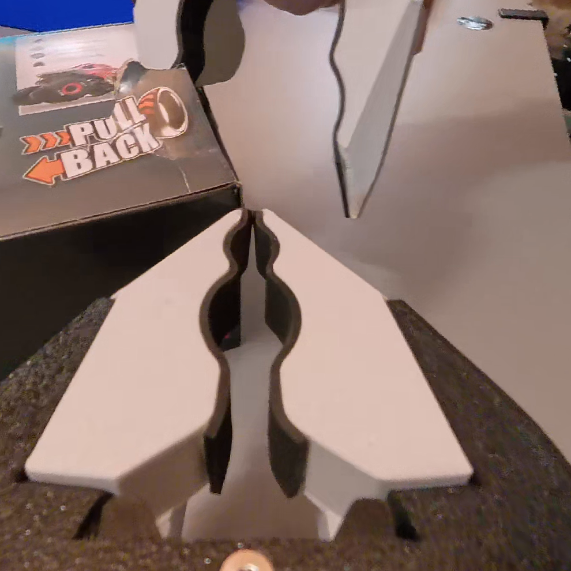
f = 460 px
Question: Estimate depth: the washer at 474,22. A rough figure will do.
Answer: 47 cm

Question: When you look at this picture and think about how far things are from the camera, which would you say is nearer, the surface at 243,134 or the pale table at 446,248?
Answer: The pale table at 446,248

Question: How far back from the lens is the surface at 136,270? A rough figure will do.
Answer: 14 cm

